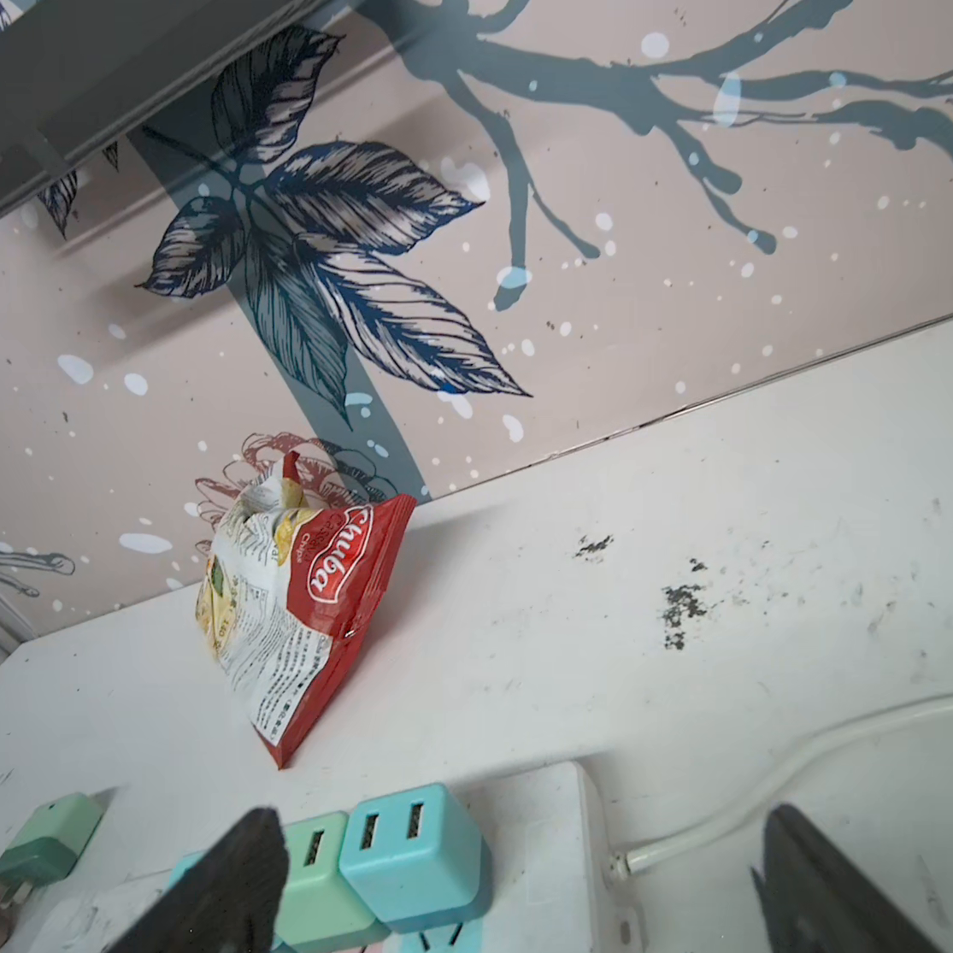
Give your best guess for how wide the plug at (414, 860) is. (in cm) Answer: Probably around 5.0 cm.
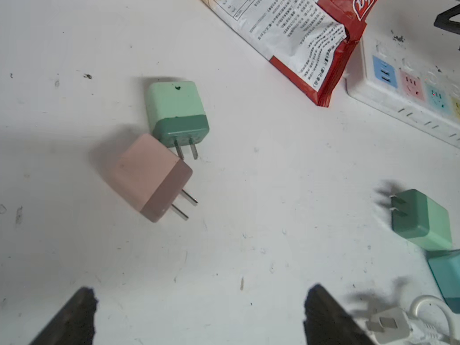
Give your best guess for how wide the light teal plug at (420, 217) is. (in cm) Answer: Probably around 5.2 cm.
